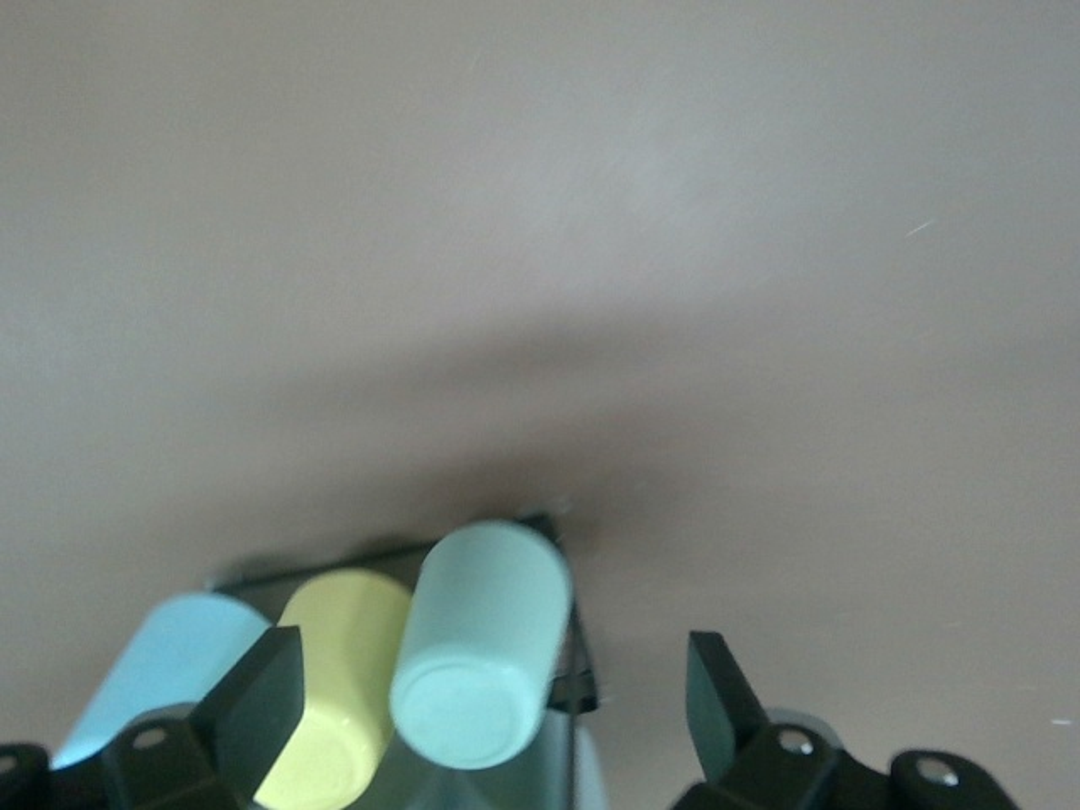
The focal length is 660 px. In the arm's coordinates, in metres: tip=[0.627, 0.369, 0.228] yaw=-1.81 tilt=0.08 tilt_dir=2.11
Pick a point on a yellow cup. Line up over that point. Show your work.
Yellow cup: at (338, 709)
Where the gripper would land: (543, 441)
Offset right in the picture ≈ -0.079 m
Offset up in the picture ≈ -0.079 m
Picture right, in the arm's axes = (cos(yaw), sin(yaw)) = (cos(-1.81), sin(-1.81)) = (-0.237, -0.972)
Picture up, in the arm's axes = (-sin(yaw), cos(yaw)) = (0.972, -0.237)
Move = offset right × picture right + offset up × picture up = -0.079 × (-0.237, -0.972) + (-0.079) × (0.972, -0.237) = (-0.058, 0.096) m
Target = tip + move = (0.627, 0.369) + (-0.058, 0.096) = (0.569, 0.465) m
Length of the move = √((-0.058)² + 0.096²) = 0.112 m
Already lined up (within 0.02 m)? 0.112 ≥ 0.02, so no
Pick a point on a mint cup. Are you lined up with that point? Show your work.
Mint cup: at (481, 650)
Where the gripper would land: (543, 441)
Offset right in the picture ≈ -0.019 m
Offset up in the picture ≈ -0.050 m
Picture right, in the arm's axes = (cos(yaw), sin(yaw)) = (cos(-1.81), sin(-1.81)) = (-0.237, -0.972)
Picture up, in the arm's axes = (-sin(yaw), cos(yaw)) = (0.972, -0.237)
Move = offset right × picture right + offset up × picture up = -0.019 × (-0.237, -0.972) + (-0.050) × (0.972, -0.237) = (-0.044, 0.030) m
Target = tip + move = (0.627, 0.369) + (-0.044, 0.030) = (0.583, 0.399) m
Length of the move = √((-0.044)² + 0.030²) = 0.053 m
Lined up (within 0.02 m)? 0.053 ≥ 0.02, so no
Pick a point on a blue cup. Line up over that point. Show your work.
Blue cup: at (161, 667)
Where the gripper would land: (543, 441)
Offset right in the picture ≈ -0.171 m
Offset up in the picture ≈ -0.079 m
Picture right, in the arm's axes = (cos(yaw), sin(yaw)) = (cos(-1.81), sin(-1.81)) = (-0.237, -0.972)
Picture up, in the arm's axes = (-sin(yaw), cos(yaw)) = (0.972, -0.237)
Move = offset right × picture right + offset up × picture up = -0.171 × (-0.237, -0.972) + (-0.079) × (0.972, -0.237) = (-0.036, 0.185) m
Target = tip + move = (0.627, 0.369) + (-0.036, 0.185) = (0.591, 0.554) m
Length of the move = √((-0.036)² + 0.185²) = 0.188 m
Already lined up (within 0.02 m)? 0.188 ≥ 0.02, so no
